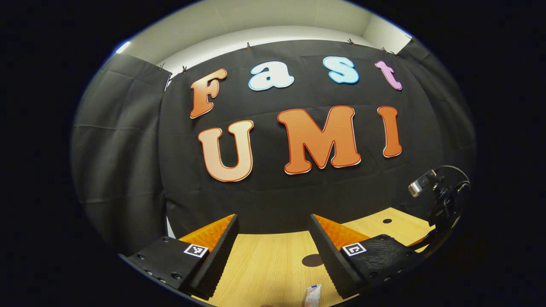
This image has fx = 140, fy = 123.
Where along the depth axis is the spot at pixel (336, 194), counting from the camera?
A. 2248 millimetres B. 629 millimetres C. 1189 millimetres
B. 629 millimetres
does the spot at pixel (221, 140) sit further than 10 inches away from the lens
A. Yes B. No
A. Yes
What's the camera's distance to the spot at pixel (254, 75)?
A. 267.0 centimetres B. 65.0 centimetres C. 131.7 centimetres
B. 65.0 centimetres
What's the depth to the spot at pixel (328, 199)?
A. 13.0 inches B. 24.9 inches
B. 24.9 inches
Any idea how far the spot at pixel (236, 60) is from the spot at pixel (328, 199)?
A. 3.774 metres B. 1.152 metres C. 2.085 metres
B. 1.152 metres
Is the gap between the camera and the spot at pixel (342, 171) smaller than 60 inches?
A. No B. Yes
B. Yes
